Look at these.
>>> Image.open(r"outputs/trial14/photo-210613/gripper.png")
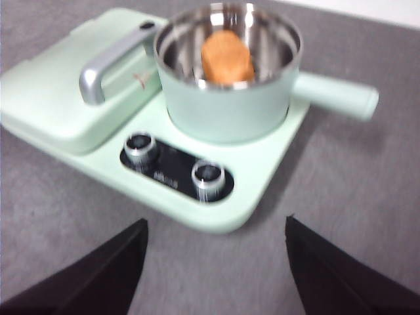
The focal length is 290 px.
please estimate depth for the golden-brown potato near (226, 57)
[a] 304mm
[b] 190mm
a
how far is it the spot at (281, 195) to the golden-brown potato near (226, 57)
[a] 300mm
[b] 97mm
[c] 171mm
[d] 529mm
c
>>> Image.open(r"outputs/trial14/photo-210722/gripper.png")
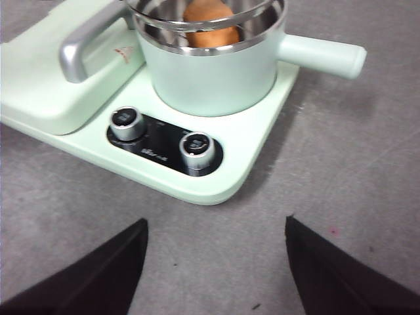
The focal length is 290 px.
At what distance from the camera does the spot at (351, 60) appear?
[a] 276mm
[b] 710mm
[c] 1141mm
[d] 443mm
a
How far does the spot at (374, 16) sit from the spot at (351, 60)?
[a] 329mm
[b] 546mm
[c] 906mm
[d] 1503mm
a
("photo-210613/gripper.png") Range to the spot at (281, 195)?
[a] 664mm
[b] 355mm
b
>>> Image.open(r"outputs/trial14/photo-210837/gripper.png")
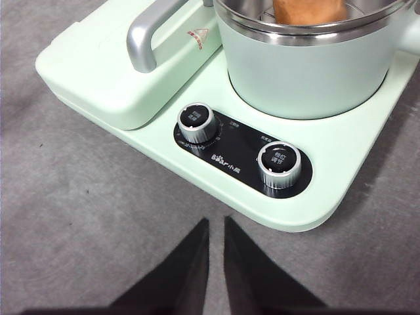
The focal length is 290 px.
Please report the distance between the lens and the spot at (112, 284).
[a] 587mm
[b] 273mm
b
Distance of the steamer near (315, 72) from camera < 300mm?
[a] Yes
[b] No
a
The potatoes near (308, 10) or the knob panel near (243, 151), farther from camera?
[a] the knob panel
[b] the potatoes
a
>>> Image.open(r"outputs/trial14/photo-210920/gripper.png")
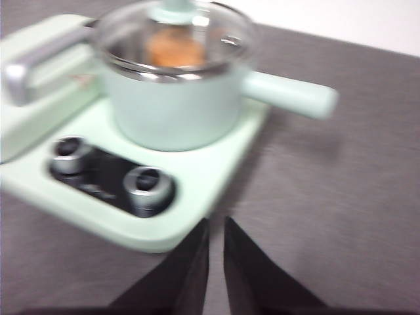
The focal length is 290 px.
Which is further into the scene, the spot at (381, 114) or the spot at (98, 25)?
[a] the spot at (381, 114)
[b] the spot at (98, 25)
a
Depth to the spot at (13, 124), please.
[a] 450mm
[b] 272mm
b
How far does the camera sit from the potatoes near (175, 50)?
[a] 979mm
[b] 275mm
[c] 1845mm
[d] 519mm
b
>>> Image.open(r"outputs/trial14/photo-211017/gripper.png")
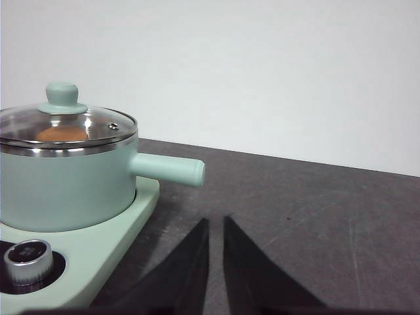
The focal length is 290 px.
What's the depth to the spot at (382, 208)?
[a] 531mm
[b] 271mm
a
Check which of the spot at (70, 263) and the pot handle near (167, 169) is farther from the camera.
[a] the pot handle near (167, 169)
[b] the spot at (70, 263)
a
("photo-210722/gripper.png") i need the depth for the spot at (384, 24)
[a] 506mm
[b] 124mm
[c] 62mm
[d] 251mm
a
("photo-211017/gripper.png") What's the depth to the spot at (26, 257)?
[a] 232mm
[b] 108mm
a
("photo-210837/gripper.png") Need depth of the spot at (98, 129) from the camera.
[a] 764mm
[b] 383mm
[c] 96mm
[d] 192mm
b
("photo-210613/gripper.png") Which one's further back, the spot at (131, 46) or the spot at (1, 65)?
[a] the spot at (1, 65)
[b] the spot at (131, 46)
a
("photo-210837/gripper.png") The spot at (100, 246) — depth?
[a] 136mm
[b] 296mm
b
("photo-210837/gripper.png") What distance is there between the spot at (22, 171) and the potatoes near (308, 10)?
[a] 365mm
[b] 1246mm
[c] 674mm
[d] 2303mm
a
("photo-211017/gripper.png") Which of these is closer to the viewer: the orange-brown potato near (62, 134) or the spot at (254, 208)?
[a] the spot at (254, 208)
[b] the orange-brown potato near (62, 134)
b
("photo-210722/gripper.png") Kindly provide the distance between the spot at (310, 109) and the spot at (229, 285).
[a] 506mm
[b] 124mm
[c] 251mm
c
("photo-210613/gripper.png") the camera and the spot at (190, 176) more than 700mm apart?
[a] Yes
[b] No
b
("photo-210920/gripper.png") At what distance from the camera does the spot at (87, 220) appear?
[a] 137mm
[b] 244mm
b
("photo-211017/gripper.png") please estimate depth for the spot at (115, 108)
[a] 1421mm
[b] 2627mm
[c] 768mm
c
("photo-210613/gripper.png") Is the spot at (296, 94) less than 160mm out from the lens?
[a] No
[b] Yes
a
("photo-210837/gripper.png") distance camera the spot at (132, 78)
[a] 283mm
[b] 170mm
a
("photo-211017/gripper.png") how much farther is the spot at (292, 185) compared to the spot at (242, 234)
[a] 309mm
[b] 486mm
b
